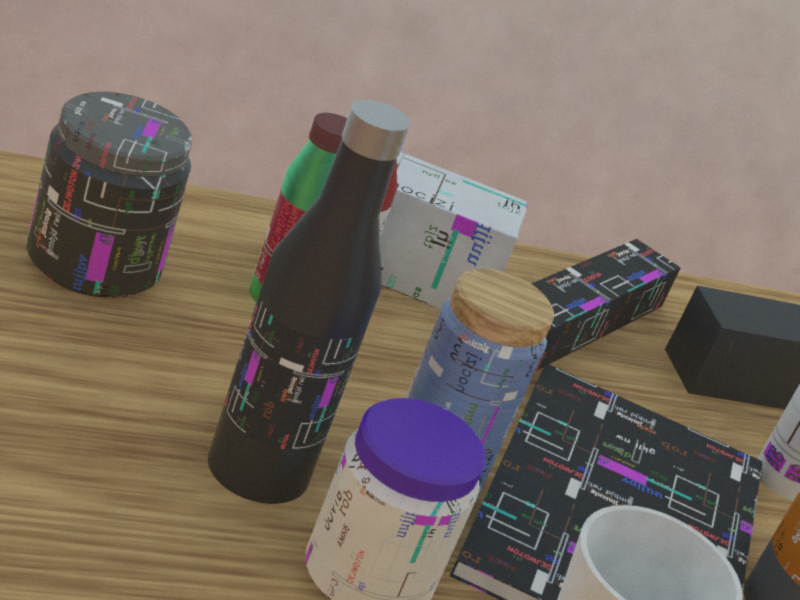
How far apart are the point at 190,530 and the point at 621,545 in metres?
0.23

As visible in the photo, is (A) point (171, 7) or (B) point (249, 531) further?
(A) point (171, 7)

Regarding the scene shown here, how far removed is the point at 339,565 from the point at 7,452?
0.19 m

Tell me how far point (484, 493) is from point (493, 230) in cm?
20.6

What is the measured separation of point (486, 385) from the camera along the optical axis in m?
0.79

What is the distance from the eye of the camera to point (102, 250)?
898 mm

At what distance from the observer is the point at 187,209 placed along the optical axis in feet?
3.44

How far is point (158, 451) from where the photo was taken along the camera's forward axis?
0.82 meters

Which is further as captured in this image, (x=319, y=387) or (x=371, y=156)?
(x=319, y=387)

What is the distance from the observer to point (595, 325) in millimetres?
1056

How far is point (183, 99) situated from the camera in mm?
1359

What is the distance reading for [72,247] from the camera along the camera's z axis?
89.9cm

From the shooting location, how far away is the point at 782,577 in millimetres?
846

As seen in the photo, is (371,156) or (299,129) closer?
(371,156)

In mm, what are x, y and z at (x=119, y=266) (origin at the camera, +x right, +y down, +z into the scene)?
(-174, -21, 908)

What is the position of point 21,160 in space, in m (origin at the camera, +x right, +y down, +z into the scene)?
(-0.266, -0.098, 1.032)

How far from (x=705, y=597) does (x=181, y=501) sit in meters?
0.28
